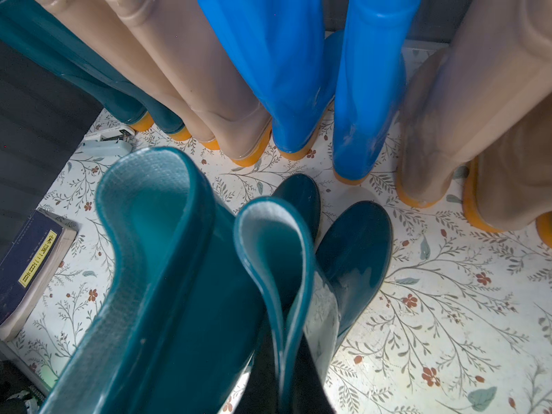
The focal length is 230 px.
Now determine: the spot at pixel (365,105) or the spot at pixel (444,216), which is farther from the camera?
spot at pixel (444,216)
What's the spatial distance between the spot at pixel (365,105) and the spot at pixel (444,216) in inches? Leave out the unit.
9
Relative to the camera, is the spot at pixel (27,119) nearer than the spot at pixel (503,237)? True or false?
false
The spot at pixel (450,203) or the spot at pixel (432,154), which one's closer?
spot at pixel (432,154)
